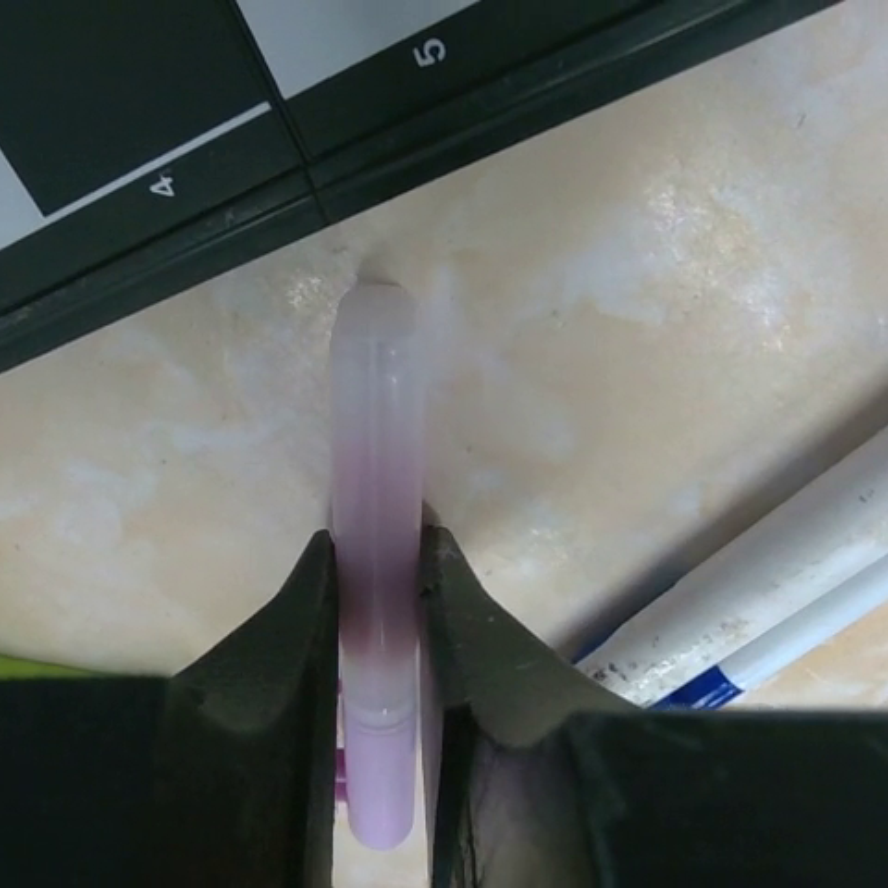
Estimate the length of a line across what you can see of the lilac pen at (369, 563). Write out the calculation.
Real size: about 1.3 cm
Endpoints: (336, 565), (418, 562)
Apparent size = sqrt((418 - 336)^2 + (565 - 562)^2) = 82 px
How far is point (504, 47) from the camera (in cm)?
8.7
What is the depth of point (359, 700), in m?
0.139
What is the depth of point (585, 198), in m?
0.115
